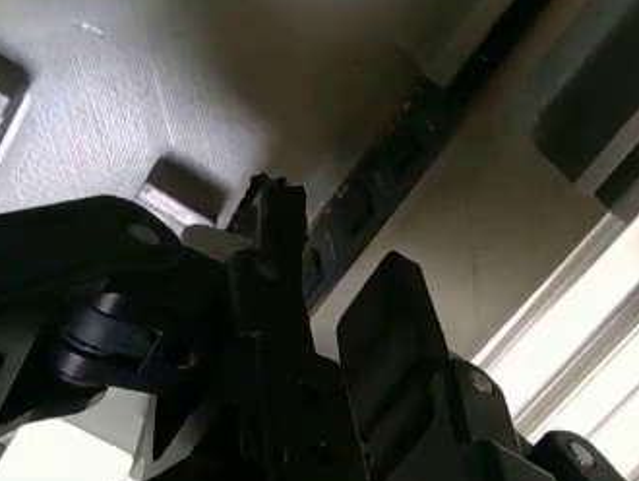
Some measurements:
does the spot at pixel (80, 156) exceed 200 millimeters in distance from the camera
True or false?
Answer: false
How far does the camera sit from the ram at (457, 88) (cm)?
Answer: 14.3 centimeters.
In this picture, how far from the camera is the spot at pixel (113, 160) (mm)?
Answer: 164 millimeters from the camera.
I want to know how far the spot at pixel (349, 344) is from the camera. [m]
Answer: About 0.141 meters from the camera.
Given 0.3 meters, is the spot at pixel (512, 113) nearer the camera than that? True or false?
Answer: true
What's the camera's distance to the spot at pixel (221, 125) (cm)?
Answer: Roughly 16.2 centimeters from the viewpoint.
